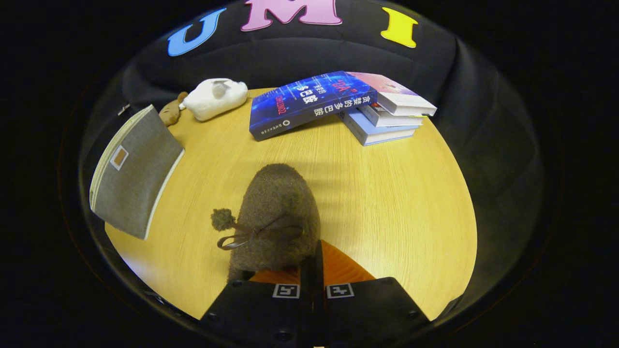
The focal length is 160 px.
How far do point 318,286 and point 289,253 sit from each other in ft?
0.136

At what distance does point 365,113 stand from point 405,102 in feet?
0.297

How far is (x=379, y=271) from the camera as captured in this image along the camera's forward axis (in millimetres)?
170

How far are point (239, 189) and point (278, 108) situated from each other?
194mm

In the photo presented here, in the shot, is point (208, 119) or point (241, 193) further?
point (208, 119)

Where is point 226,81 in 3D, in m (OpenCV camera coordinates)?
(-0.227, -0.294, 0.284)

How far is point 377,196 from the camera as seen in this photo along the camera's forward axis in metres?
0.236

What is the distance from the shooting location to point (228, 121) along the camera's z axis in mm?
352

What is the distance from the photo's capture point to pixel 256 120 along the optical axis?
0.280 meters

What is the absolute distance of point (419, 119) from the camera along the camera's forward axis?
271 millimetres

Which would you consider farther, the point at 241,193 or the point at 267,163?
the point at 267,163

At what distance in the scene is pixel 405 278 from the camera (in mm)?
158

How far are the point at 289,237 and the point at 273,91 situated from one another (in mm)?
388

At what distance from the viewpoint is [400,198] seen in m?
0.232

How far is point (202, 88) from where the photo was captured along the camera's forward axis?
0.275 meters

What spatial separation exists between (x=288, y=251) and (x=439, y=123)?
0.870m

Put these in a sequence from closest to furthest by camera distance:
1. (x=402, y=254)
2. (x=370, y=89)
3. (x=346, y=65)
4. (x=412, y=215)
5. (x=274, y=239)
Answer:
(x=274, y=239)
(x=402, y=254)
(x=412, y=215)
(x=370, y=89)
(x=346, y=65)

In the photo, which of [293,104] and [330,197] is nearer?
[330,197]

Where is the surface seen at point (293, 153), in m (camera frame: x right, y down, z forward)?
(-0.037, -0.056, 0.286)

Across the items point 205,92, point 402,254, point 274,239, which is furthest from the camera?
point 205,92

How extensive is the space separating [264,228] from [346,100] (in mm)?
272

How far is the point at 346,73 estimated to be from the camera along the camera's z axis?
1.005ft

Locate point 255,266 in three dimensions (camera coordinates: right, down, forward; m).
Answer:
(-0.045, 0.076, 0.098)
